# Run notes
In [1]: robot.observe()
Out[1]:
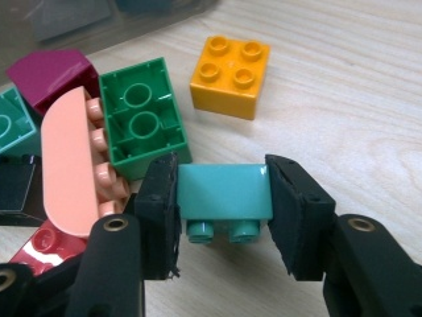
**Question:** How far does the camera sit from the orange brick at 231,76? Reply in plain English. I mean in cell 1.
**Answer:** The depth at the orange brick at 231,76 is 131 millimeters.

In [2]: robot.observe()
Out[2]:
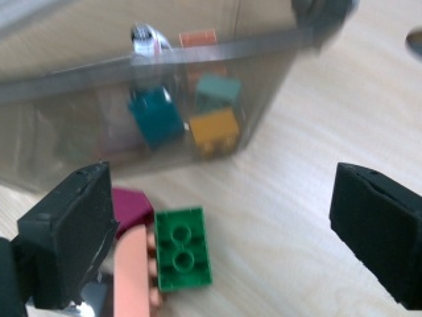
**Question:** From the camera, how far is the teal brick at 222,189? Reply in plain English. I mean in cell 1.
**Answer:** Relative to the camera, the teal brick at 222,189 sits at a depth of 89 millimeters.

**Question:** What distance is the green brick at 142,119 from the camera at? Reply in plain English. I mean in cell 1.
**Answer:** The z-distance from the camera to the green brick at 142,119 is 108 millimeters.

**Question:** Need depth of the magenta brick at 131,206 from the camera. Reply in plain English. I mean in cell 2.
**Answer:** Along the camera's viewing axis, the magenta brick at 131,206 is 182 millimeters out.

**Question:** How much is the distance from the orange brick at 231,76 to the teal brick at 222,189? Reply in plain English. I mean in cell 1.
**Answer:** The straight-line distance between the orange brick at 231,76 and the teal brick at 222,189 is 64 millimeters.

